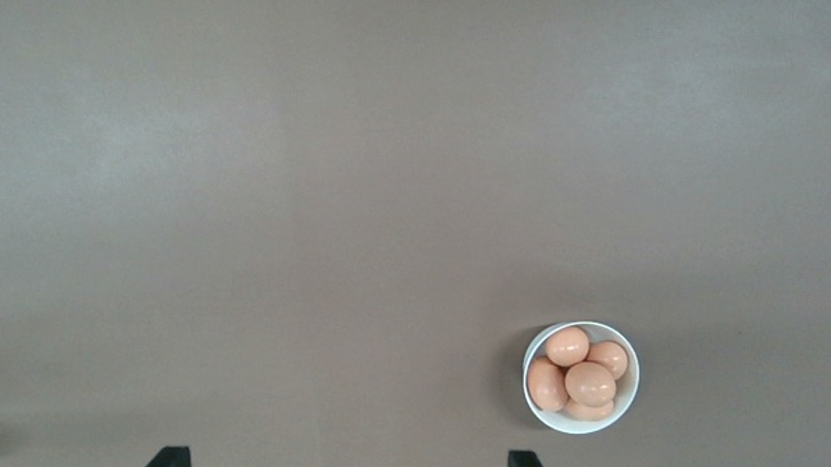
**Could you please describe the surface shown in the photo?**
It is a plain, smooth, greyish-brown surface with a slight sheen.

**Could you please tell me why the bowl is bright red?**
The bowl is actually white rather than bright red.

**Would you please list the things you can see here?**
I can see a round container holding several egg-like objects, along with two dark tips at the bottom edge that are probably the gripper's.

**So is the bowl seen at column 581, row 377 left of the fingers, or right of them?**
right

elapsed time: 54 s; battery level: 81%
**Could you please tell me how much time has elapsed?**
The elapsed time is 54 seconds.

